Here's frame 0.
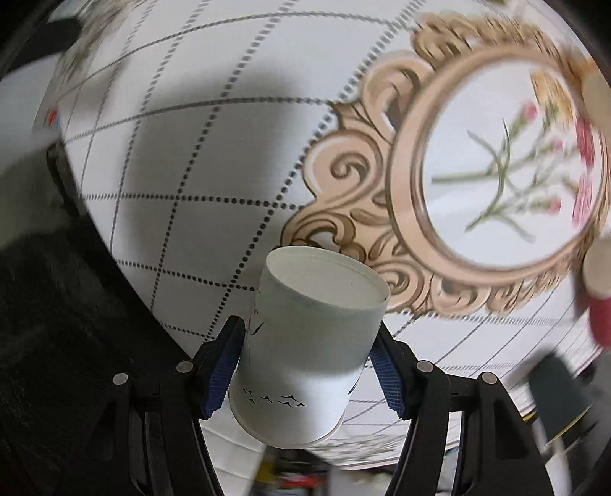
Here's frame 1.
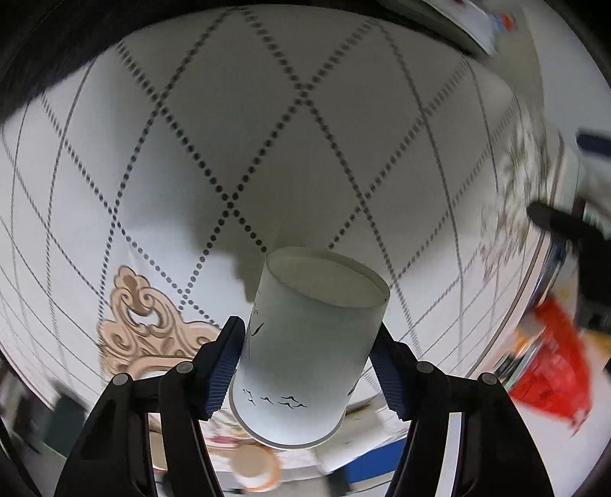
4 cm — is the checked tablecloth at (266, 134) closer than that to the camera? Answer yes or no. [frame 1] no
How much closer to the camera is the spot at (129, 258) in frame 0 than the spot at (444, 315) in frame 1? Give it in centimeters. 4.6
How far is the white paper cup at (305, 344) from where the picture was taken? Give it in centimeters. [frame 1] 7.8
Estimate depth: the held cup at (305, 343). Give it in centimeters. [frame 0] 7.4
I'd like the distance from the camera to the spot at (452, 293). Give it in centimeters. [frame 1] 15.3
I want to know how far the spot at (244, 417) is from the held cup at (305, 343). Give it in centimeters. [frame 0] 5.9
